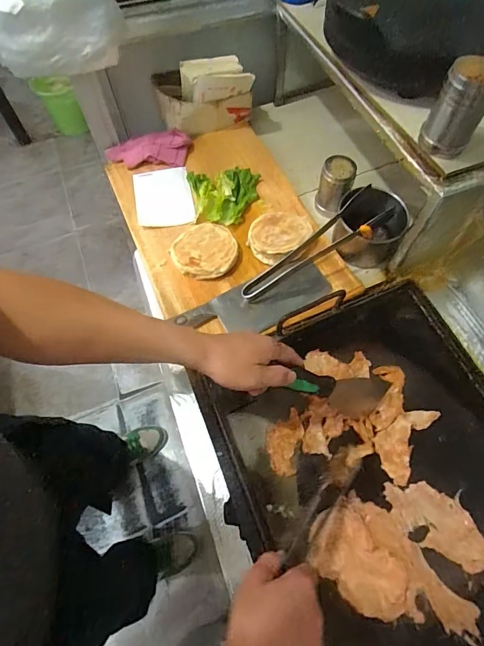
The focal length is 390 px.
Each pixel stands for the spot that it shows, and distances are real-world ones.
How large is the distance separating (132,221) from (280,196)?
0.963ft

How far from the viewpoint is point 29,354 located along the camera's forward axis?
0.415m

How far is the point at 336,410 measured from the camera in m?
0.608

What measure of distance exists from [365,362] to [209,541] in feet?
2.859

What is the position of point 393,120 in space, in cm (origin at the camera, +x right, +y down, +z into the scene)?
(23.1, -31.0, 55.7)

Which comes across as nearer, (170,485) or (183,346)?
(183,346)

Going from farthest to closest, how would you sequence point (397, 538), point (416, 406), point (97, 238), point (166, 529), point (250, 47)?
1. point (97, 238)
2. point (166, 529)
3. point (250, 47)
4. point (416, 406)
5. point (397, 538)

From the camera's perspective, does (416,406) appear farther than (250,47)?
No

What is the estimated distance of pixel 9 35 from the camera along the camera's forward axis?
562 mm

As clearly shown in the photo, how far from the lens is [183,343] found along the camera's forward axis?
435mm

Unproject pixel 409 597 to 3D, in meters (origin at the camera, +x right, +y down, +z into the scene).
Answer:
(0.208, 0.335, 0.525)

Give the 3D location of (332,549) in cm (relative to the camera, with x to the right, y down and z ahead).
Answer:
(11.8, 28.8, 54.4)

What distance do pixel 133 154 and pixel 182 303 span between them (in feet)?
1.211

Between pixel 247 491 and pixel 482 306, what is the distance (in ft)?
1.632

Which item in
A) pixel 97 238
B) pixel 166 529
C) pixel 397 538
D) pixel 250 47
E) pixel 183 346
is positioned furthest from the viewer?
pixel 97 238

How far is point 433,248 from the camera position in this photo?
0.672 meters

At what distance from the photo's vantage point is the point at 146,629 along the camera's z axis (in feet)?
3.915

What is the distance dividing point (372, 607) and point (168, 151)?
81.4 centimetres

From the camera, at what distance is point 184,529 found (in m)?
1.261

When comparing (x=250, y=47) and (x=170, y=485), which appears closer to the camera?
(x=250, y=47)

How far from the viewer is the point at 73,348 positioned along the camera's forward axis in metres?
0.417

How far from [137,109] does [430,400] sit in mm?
782

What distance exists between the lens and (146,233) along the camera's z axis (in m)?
0.723
